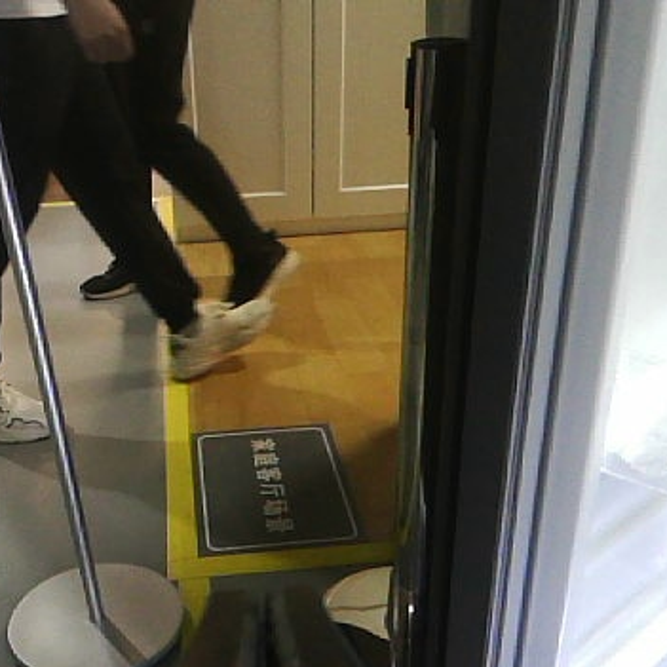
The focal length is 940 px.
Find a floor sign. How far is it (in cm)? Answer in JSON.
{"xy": [272, 487], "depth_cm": 188.8}
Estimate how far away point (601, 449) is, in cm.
59.0
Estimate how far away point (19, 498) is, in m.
1.88
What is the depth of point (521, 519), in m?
0.62
